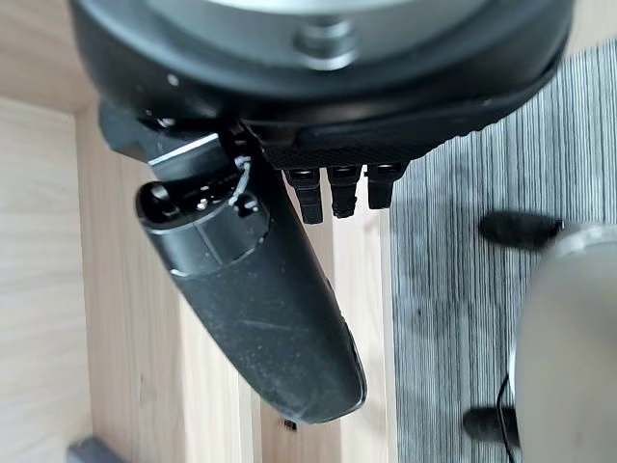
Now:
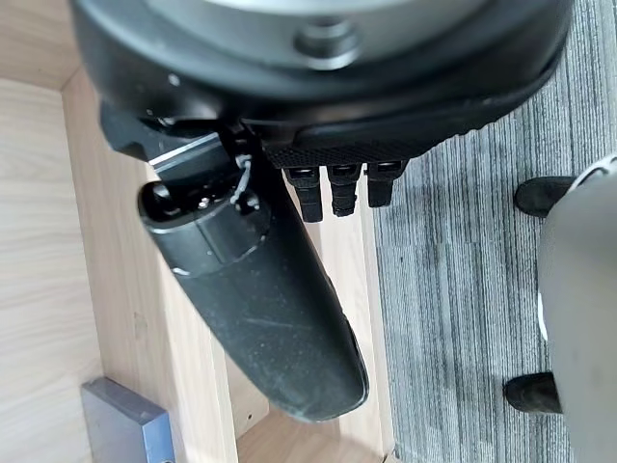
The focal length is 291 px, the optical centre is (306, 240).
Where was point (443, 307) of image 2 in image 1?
[463, 366]
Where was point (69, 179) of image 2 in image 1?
[76, 212]
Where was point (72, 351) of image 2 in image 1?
[61, 407]
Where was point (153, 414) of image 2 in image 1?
out of view
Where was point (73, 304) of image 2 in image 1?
[67, 353]
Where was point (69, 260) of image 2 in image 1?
[67, 303]
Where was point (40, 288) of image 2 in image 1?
[31, 337]
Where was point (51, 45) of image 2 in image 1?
[75, 73]
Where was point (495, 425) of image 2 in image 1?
out of view
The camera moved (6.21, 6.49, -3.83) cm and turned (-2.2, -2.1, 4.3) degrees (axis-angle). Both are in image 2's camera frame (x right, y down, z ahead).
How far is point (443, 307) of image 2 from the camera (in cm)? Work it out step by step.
Same point in image 1: (463, 366)
Lens distortion: small
Corrected for the turn = (463, 366) rotated by (2.2, 2.1, -4.3) degrees = (483, 343)
Shift in x = 483 - 443 = 40 px
Pixels from centre = 483 - 306 = 177 px
Depth = (focal length × move right - pixels from centre × move ahead) / shift = (291 × 6.21 - 177 × (-3.83)) / 40 = (1807.11 - (-677.91)) / 40 = 2485.02 / 40 = 62.1 cm
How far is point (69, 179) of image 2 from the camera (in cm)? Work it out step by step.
Same point in image 1: (76, 212)
Lens distortion: small
Corrected for the turn = (76, 212) rotated by (2.2, 2.1, -4.3) degrees = (90, 218)
Shift in y = 218 - 179 = 39 px
Pixels from centre = 218 - 240 = -22 px
Depth = (focal length × move down - pixels from centre × move ahead) / shift = (291 × 6.49 - (-22) × (-3.83)) / 39 = (1888.59 - 84.26) / 39 = 1804.33 / 39 = 46.3 cm
